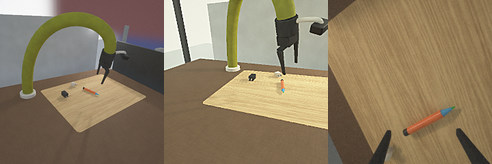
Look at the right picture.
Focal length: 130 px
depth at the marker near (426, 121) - 10.5 inches
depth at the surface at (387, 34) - 10.5 inches
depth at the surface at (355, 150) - 15.1 inches
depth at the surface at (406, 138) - 12.3 inches
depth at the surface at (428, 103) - 10.7 inches
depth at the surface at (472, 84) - 9.3 inches
